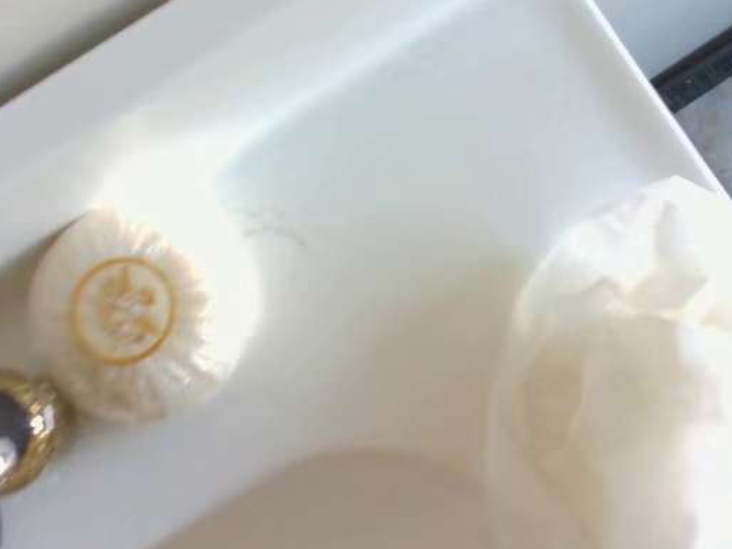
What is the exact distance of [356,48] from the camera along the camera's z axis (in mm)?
262

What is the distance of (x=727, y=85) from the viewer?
3.834 feet

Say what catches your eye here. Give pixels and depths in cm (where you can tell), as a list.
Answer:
- tissue (660, 409)
- round wrapped soap (135, 309): 24.0 cm

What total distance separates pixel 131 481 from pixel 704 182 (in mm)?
192

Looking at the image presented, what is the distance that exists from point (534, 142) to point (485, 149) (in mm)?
15

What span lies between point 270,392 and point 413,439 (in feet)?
0.147

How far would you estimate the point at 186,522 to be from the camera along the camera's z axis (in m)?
0.249

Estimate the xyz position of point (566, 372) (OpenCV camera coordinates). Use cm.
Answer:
(5.6, 2.7, 23.5)

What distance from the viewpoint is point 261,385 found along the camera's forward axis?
0.254 m

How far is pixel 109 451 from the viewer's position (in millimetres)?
251

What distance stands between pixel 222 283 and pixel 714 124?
1.069 meters

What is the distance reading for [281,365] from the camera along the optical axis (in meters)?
0.255

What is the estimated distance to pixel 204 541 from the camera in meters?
0.248

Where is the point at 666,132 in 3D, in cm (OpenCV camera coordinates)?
(9.2, -4.4, 26.1)

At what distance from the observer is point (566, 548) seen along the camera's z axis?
232 millimetres
